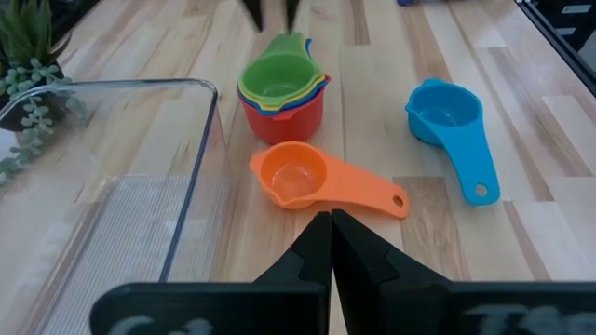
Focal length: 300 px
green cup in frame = Y
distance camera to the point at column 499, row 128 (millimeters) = 303
